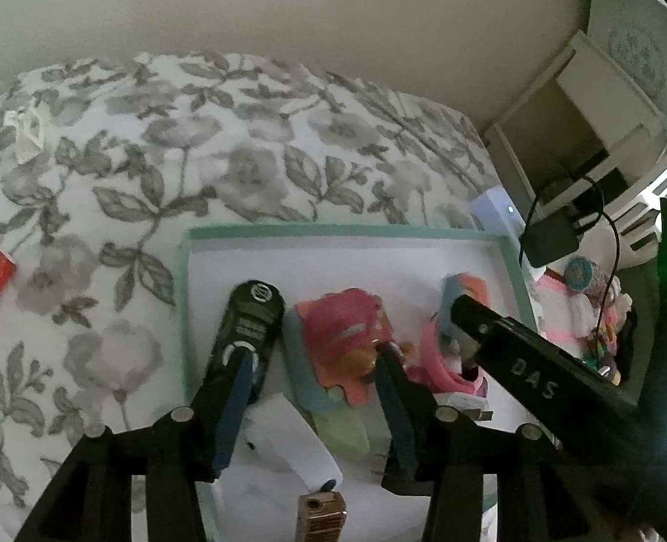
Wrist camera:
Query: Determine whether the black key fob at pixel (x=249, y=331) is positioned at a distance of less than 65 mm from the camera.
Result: no
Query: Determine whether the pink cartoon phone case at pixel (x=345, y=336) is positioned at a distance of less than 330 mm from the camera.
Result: yes
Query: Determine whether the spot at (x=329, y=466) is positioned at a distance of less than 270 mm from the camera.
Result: yes
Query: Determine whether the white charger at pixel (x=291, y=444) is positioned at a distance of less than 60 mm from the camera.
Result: no
